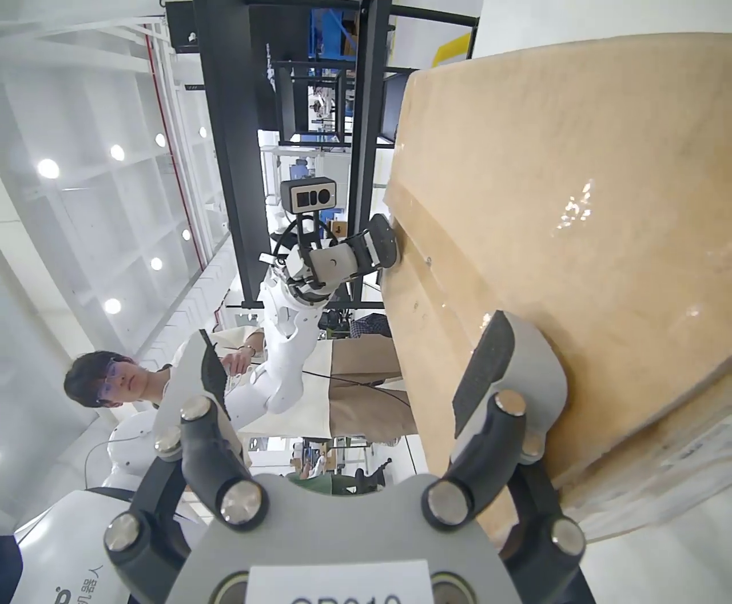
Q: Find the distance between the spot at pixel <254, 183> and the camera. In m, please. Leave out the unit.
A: 0.818
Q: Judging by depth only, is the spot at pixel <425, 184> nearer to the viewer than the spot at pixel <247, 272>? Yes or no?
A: Yes
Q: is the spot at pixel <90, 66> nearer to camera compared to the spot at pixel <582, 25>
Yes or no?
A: No
